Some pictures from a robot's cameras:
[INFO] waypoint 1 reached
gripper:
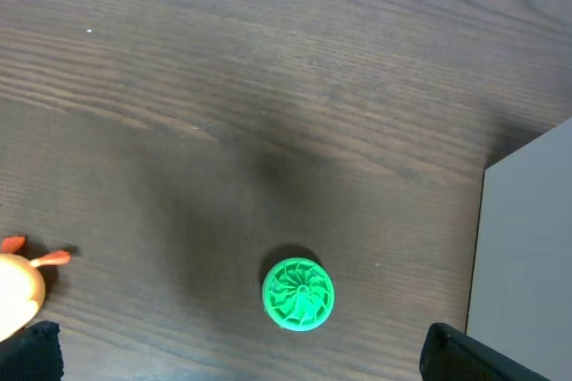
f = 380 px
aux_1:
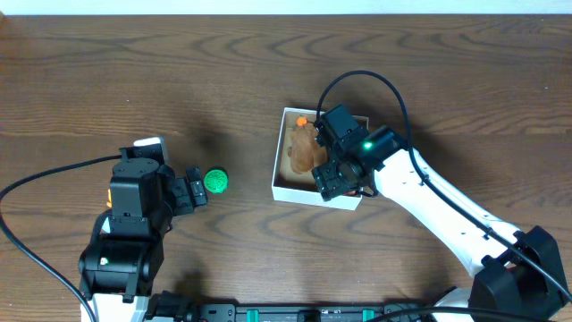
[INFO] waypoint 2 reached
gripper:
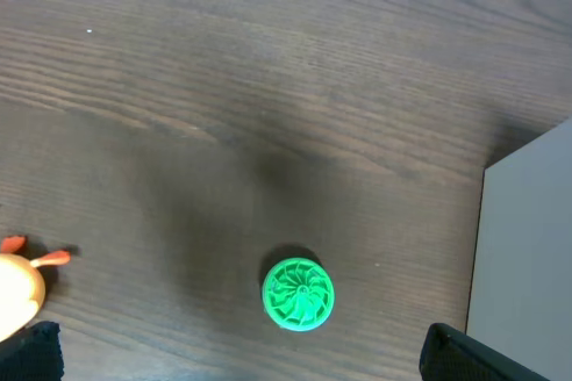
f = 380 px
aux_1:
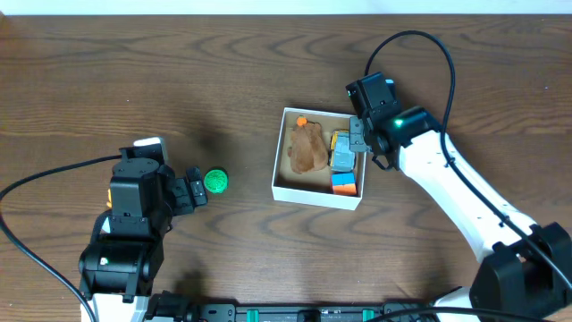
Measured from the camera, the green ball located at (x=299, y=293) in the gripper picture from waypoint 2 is 10.5 in away.
